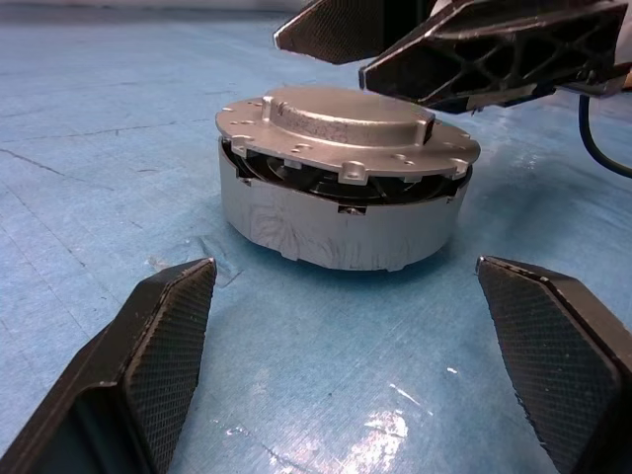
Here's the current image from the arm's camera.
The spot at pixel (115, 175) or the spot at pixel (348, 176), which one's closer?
The spot at pixel (348, 176).
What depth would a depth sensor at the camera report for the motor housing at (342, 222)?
0.110 metres.
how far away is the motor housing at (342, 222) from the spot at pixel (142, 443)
0.071 metres.
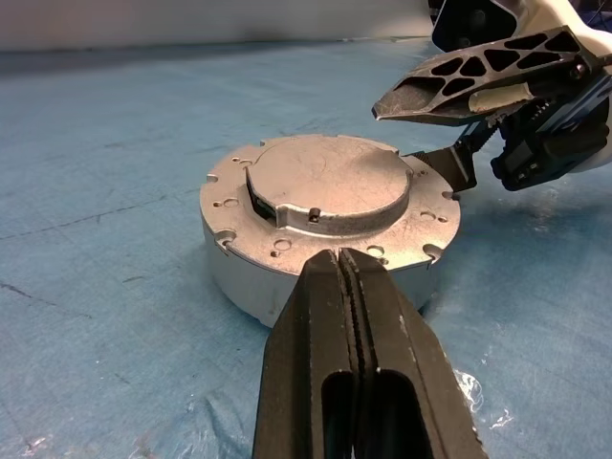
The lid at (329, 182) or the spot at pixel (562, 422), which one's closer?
The spot at pixel (562, 422).
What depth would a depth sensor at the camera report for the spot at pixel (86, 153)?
0.232 metres.
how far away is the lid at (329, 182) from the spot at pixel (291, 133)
0.153 metres.
